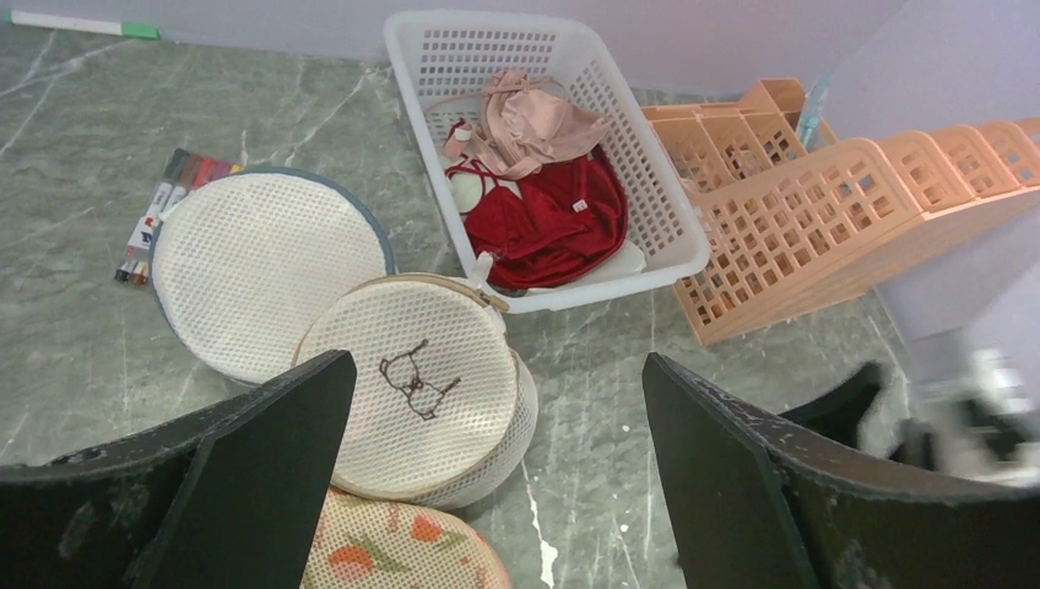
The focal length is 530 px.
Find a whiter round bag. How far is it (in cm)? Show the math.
Pixel: (272, 242)
Edge pixels: (179, 336), (341, 186)
Span in pixels = √((341 - 179)² + (336 - 186)²) = 221 px
True span ≈ 15.1 cm
Depth = focal length × true span / span in pixels = 530 × 15.1 / 221 = 36.2 cm
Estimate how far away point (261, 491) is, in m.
0.097
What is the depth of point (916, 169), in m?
0.453
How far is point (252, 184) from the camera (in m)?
0.369
